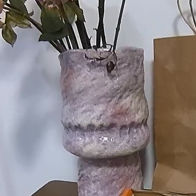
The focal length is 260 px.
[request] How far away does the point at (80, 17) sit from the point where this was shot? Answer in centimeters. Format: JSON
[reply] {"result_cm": 33.9}
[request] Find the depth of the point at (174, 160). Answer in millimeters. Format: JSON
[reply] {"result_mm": 379}
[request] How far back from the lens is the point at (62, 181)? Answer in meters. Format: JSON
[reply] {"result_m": 0.507}
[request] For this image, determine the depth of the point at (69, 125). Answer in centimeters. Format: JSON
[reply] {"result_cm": 36.6}
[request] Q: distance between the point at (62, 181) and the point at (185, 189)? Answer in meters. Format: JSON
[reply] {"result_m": 0.255}
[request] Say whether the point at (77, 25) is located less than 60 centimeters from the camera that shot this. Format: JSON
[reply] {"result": true}
